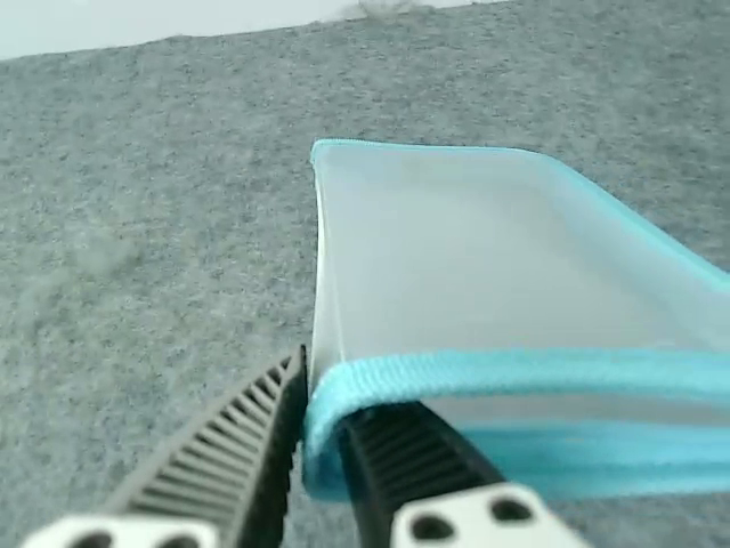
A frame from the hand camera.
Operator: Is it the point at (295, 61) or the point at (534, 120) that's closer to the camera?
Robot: The point at (534, 120) is closest.
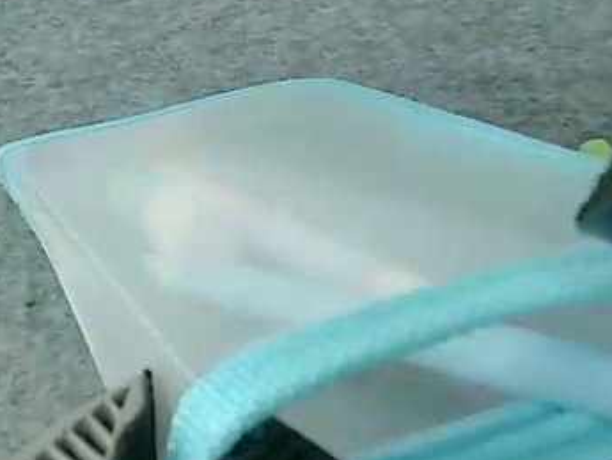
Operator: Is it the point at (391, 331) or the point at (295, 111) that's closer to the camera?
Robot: The point at (391, 331) is closest.
